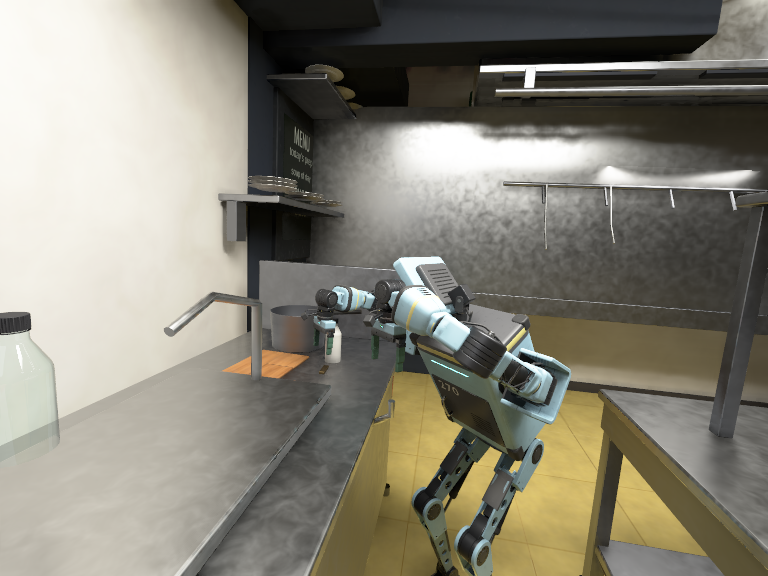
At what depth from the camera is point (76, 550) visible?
56.8 cm

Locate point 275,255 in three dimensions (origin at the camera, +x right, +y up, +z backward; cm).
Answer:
(-79.1, 23.7, -261.8)

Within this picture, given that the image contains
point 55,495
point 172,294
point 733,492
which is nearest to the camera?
point 55,495

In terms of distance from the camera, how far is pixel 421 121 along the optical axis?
2.963m

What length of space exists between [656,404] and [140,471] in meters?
1.659

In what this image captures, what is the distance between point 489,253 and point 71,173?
2643 millimetres

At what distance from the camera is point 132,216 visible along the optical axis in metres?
1.459

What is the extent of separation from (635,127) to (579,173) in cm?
49.4

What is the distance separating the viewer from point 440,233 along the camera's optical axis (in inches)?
120.17

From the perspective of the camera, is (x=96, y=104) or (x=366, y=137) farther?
(x=366, y=137)

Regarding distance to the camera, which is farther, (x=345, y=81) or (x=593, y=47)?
(x=345, y=81)

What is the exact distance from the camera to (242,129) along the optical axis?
2.167m

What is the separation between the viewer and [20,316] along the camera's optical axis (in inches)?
29.77

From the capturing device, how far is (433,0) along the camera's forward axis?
208.9 centimetres

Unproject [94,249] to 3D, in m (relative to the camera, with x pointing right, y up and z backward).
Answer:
(-1.058, 0.141, -1.312)

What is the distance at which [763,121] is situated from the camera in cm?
257.1

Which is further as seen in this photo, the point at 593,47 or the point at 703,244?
the point at 703,244

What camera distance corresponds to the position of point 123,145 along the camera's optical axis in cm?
139.4

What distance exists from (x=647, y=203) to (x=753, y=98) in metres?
0.873

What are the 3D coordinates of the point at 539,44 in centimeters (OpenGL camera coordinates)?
(89.8, 140.6, -207.2)

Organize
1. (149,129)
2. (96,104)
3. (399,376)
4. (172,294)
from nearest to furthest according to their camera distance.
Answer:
1. (96,104)
2. (149,129)
3. (172,294)
4. (399,376)

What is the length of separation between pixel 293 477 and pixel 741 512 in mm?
1018

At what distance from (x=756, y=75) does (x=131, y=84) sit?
10.351ft
